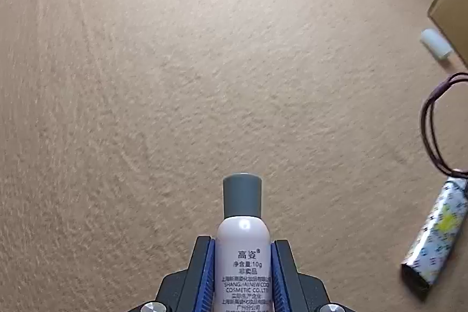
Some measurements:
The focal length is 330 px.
Input: Is the patterned lighter at a smaller or larger distance from the camera than the small white cylinder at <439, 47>? Say closer or farther. Return JSON.
Output: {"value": "closer"}
Input: Tell me whether the small white cylinder has to head closer to the camera or farther from the camera to reach the grey cap at <241, 190>. Return JSON.
Output: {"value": "closer"}
Input: Considering only the image's vertical axis, to reach the patterned lighter, which way does the small white cylinder need to move? Return JSON.
Output: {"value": "down"}
